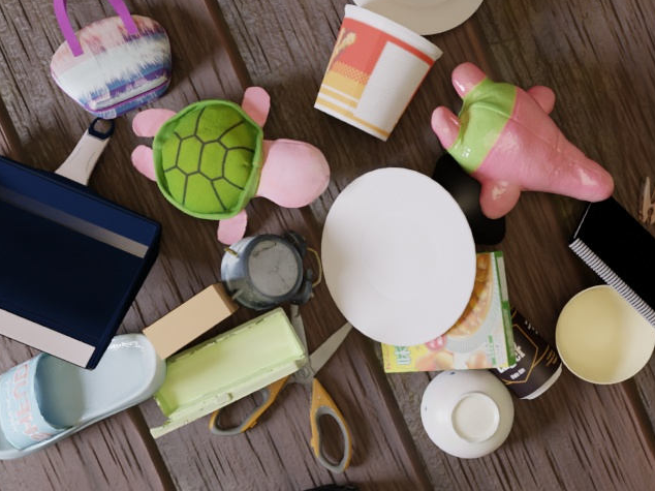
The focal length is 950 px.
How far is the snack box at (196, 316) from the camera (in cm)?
108.1
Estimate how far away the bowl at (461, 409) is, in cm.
114.4
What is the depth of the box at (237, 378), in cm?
109.6
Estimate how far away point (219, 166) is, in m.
1.06
